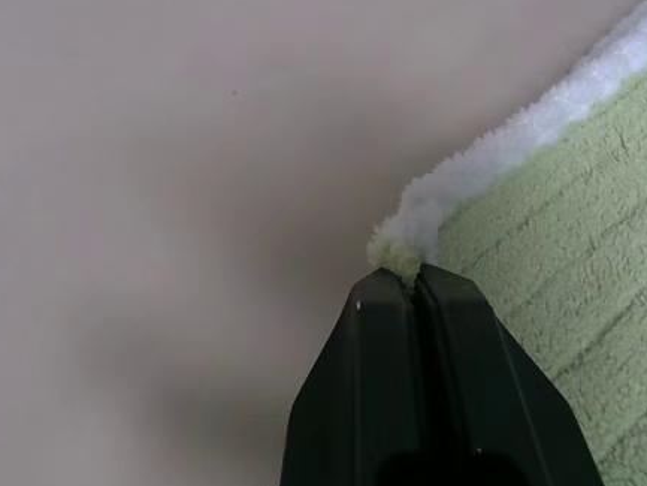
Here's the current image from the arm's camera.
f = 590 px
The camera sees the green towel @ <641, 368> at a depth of 9 cm.
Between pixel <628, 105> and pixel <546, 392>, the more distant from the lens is pixel <628, 105>.
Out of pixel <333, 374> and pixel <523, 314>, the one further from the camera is pixel <523, 314>.
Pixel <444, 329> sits 7 cm from the camera.
